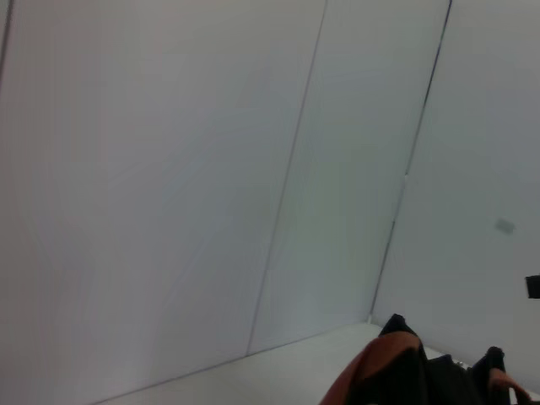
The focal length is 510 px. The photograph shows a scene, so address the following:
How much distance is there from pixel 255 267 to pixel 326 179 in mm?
192

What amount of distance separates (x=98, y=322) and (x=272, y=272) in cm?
28.8

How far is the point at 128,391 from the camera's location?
58.0cm

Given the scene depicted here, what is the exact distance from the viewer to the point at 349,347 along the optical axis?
0.896 metres

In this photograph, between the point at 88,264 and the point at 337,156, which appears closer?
the point at 88,264

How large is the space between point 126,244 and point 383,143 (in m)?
0.561

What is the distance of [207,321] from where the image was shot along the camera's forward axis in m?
0.655

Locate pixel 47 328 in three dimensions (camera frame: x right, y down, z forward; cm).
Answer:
(-19.8, 11.3, 47.4)

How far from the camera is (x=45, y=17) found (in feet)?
1.314

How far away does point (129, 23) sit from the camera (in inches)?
18.04

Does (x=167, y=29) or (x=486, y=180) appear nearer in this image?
(x=167, y=29)

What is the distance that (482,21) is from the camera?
0.956 metres

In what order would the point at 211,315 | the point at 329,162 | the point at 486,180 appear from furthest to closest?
the point at 486,180
the point at 329,162
the point at 211,315

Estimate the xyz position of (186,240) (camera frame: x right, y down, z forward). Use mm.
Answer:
(-89, 40, 584)

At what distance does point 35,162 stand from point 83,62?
3.63 inches

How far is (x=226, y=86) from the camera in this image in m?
0.572

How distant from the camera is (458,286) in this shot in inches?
38.24
